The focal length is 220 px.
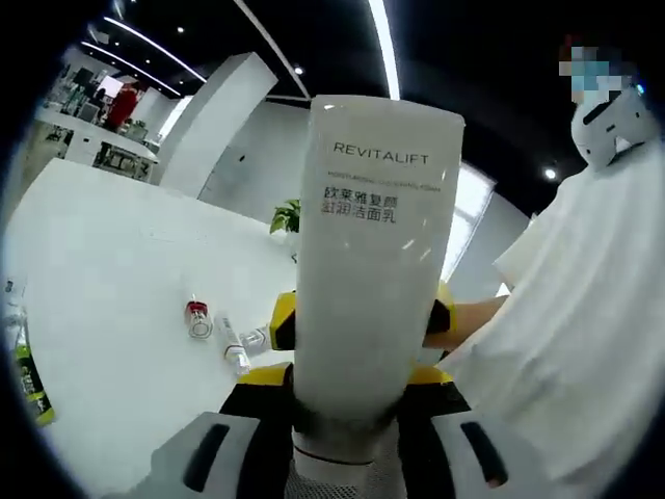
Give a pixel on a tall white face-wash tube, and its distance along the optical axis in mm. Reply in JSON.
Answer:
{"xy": [374, 259], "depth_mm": 64}

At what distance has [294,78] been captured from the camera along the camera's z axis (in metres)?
2.25

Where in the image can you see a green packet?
(26, 376)

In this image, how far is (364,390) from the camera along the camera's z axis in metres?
0.07

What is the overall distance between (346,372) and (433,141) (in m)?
0.08

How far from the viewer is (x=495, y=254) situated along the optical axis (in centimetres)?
226.3

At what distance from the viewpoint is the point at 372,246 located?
6.3cm

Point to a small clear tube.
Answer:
[235, 350]

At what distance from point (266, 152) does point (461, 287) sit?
3.34 metres

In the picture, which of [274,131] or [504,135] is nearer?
[504,135]

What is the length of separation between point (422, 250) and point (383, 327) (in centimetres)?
2.7

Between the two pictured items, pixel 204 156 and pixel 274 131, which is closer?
pixel 204 156

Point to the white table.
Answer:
[113,269]

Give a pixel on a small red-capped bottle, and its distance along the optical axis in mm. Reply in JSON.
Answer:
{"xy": [197, 317], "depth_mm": 279}

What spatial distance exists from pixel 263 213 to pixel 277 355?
2.84 meters

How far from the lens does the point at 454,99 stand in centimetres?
168.5

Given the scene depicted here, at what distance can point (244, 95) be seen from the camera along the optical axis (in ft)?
7.11

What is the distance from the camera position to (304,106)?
9.461 ft

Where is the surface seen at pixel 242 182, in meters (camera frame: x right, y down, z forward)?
(-1.537, -1.212, 3.006)

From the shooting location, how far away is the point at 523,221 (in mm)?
2187

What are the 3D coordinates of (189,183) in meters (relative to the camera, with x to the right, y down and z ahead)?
(-2.080, -1.054, 2.335)

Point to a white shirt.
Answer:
(561,353)
